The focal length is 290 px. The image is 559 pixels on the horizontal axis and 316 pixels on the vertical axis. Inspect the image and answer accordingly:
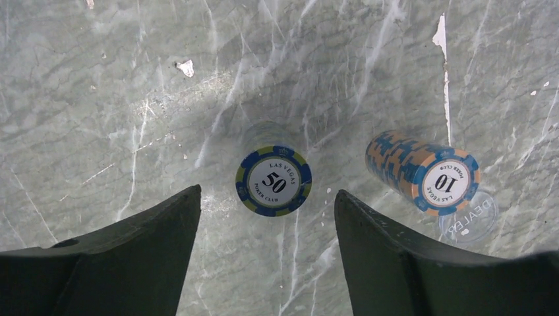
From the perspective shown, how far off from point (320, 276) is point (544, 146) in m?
0.21

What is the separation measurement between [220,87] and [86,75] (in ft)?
0.29

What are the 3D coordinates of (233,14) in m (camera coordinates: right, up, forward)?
(-0.030, 0.095, 0.184)

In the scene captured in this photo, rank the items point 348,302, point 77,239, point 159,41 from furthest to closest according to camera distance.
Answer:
point 348,302
point 159,41
point 77,239

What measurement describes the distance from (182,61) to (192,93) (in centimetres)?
2.1

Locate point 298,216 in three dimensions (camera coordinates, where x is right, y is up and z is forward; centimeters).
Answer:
(1.6, -4.5, 22.8)

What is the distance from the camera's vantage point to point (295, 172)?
14.7cm

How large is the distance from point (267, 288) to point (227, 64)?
184mm

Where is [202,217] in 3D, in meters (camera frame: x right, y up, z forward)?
(-0.060, -0.045, 0.221)

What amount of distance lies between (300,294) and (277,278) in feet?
0.09

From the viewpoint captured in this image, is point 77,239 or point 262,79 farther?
point 262,79

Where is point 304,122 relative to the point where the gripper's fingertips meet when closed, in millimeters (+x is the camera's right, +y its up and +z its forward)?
(25, 45, 58)

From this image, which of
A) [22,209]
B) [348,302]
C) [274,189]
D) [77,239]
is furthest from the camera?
[348,302]

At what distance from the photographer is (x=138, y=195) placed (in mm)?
212

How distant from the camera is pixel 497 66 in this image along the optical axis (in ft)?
0.68

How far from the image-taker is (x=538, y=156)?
232 millimetres

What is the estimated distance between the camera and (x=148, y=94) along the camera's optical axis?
0.19 meters

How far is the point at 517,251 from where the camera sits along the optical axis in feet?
0.84

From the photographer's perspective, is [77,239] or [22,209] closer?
[77,239]

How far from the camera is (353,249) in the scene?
0.376 ft

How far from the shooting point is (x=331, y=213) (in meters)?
0.23

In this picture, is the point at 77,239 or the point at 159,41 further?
the point at 159,41

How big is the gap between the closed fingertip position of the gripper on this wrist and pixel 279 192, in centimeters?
0.7

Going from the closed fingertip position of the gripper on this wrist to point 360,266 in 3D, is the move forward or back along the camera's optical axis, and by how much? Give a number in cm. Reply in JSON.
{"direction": "back", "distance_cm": 4.4}

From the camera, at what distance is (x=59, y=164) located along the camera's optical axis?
0.658ft

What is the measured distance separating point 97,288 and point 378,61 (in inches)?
7.94

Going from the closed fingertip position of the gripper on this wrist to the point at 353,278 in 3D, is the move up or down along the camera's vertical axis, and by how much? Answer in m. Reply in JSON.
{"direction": "down", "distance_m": 0.031}
